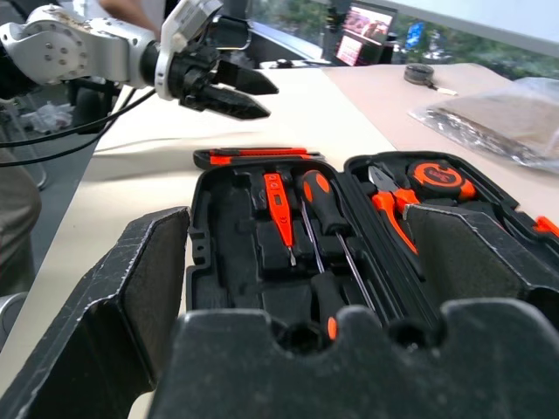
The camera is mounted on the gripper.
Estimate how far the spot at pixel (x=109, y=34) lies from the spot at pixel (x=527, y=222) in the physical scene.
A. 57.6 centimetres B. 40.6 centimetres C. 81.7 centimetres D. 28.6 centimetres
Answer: B.
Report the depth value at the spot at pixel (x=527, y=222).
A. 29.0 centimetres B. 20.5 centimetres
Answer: A.
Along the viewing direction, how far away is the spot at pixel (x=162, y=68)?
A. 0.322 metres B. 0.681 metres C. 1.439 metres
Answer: A.
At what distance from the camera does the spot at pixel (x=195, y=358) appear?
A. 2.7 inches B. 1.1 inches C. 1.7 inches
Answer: C.
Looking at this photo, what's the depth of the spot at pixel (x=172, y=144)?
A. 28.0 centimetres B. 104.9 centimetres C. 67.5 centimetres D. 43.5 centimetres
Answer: D.
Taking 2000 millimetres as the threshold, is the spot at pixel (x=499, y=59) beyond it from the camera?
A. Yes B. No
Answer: B.
